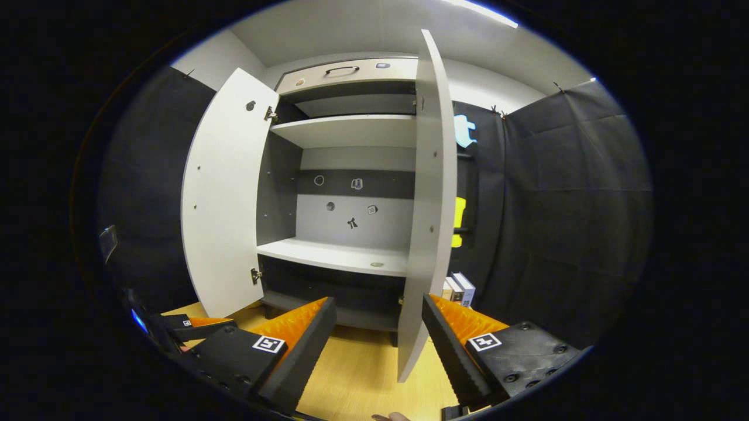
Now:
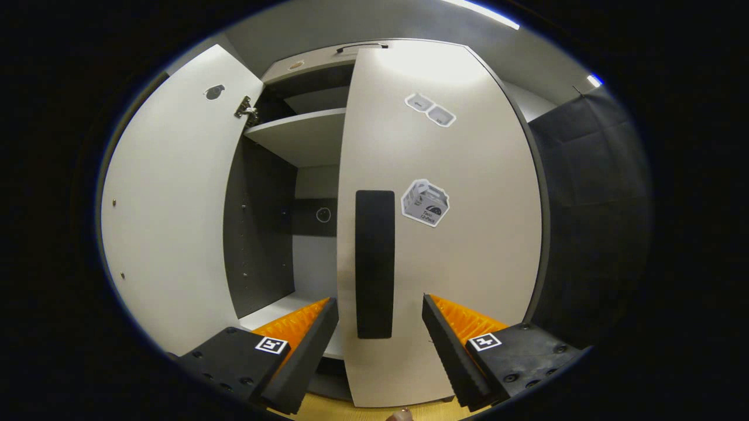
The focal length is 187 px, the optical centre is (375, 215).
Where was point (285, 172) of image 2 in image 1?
[294, 151]
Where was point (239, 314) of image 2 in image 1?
[258, 246]
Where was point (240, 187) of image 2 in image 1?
[268, 162]
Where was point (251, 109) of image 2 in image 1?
[273, 114]
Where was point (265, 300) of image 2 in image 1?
[275, 237]
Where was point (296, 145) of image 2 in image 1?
[302, 136]
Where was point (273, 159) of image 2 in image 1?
[287, 144]
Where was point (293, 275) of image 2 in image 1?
[295, 223]
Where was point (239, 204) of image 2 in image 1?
[266, 172]
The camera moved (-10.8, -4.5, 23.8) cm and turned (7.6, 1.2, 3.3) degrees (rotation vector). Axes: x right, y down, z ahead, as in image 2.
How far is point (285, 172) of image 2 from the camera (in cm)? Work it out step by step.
Same point in image 1: (294, 151)
Lens distortion: too large to triangulate
Estimated depth ≈ 46.9 cm
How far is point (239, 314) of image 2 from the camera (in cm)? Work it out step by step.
Same point in image 1: (258, 246)
Lens distortion: too large to triangulate
Estimated depth ≈ 25.0 cm
